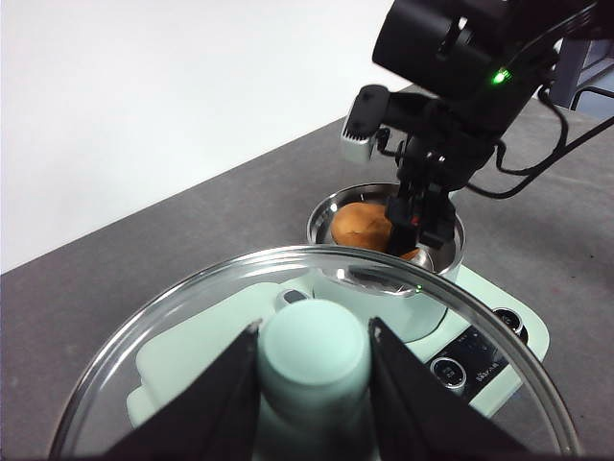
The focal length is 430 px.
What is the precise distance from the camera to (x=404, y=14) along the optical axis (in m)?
0.274

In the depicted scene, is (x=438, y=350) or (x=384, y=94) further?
(x=438, y=350)

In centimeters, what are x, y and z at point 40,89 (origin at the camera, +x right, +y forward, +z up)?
(-34.2, 54.7, 17.7)

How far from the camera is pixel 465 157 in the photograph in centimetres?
34.1

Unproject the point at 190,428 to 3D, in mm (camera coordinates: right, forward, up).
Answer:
(-21, 74, -33)

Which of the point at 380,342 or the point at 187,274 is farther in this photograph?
the point at 187,274

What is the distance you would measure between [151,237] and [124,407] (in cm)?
55.3

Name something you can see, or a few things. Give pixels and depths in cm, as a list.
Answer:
- lid [182, 317]: 16.9 cm

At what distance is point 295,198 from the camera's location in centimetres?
71.9

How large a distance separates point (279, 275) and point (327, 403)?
9.4 cm

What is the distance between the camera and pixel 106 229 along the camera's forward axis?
0.689 metres

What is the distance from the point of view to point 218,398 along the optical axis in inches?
3.29

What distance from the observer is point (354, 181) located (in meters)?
0.746

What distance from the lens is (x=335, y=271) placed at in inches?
7.66

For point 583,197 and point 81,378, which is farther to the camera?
point 583,197

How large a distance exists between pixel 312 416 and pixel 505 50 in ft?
0.879

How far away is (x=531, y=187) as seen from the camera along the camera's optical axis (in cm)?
70.7
